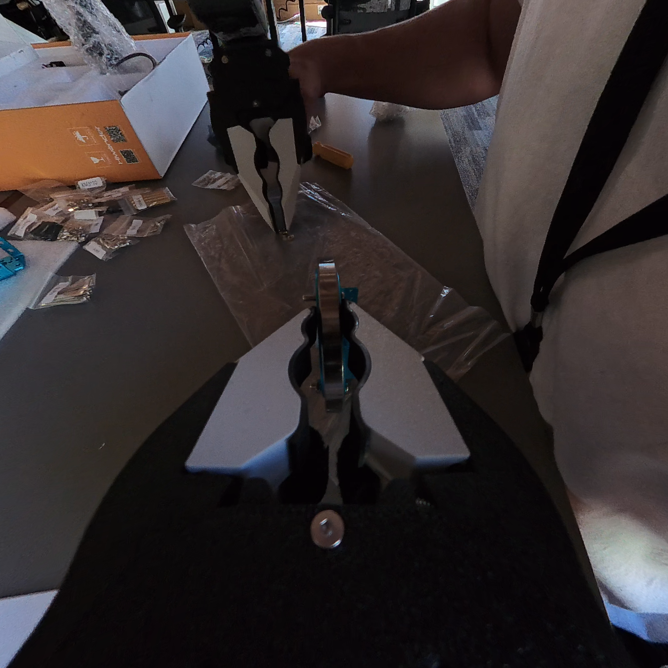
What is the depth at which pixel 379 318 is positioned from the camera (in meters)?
0.242

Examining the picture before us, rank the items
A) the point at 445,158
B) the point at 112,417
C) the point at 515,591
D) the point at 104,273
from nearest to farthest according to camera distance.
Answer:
the point at 515,591
the point at 112,417
the point at 104,273
the point at 445,158

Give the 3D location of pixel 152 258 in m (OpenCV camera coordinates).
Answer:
(-0.192, -0.080, 0.296)

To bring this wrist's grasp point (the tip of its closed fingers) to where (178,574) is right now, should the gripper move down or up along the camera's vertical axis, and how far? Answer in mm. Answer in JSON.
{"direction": "down", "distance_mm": 52}

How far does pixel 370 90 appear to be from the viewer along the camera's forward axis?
339 mm

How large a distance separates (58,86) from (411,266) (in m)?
0.597

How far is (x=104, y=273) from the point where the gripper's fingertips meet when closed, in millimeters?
272

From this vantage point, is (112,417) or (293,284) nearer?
(112,417)

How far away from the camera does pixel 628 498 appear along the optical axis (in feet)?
0.485

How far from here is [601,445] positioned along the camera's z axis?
157mm

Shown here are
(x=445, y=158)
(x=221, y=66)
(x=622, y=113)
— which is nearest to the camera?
(x=622, y=113)

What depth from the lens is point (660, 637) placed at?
0.199 m

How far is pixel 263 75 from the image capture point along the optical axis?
26.0 centimetres

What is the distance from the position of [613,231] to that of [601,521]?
0.158m

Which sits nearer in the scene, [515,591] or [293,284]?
[515,591]

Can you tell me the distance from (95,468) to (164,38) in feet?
2.243

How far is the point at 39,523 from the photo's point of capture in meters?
0.168

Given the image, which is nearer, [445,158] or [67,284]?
[67,284]

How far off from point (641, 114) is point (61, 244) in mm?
479

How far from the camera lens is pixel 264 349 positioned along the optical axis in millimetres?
101

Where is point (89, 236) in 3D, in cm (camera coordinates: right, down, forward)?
(-28.0, -11.2, 32.1)

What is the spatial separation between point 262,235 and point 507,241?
23.9 cm

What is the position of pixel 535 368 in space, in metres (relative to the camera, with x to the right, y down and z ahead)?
(0.147, 0.025, 0.204)

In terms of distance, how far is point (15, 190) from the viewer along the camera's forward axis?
38.5cm

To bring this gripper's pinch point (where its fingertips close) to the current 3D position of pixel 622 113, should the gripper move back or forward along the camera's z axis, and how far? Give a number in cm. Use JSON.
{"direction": "back", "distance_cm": 2.0}

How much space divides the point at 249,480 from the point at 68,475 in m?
0.206

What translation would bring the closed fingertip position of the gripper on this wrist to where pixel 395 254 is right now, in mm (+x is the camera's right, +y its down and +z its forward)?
(63, -66, 133)
